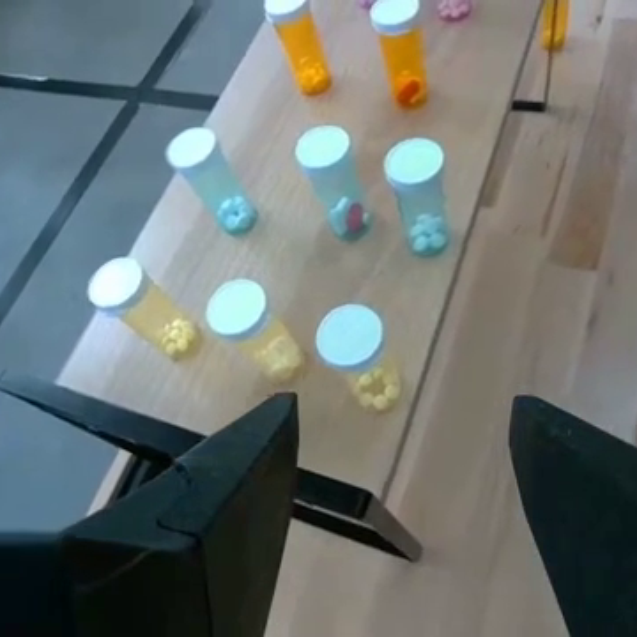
Input: For the gripper to distance itself from the yellow medicine bottle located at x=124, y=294, does it need to move left or right?
Output: right
Input: Relative position in the image: is the white cap located at x=349, y=333 right or left of the yellow medicine bottle?
Output: right
Input: Picture the gripper moving 36 cm forward the way it points: would its fingertips end up past the yellow medicine bottle? Reply YES or NO.
Output: YES
